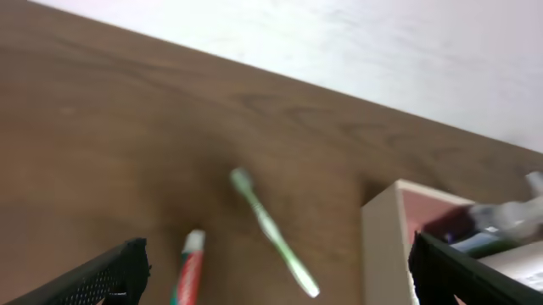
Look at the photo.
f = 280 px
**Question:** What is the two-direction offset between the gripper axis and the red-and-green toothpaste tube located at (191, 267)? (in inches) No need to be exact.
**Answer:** left: 3 inches / down: 7 inches

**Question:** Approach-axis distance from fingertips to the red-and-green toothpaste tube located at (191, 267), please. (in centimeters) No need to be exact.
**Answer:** 14 centimeters

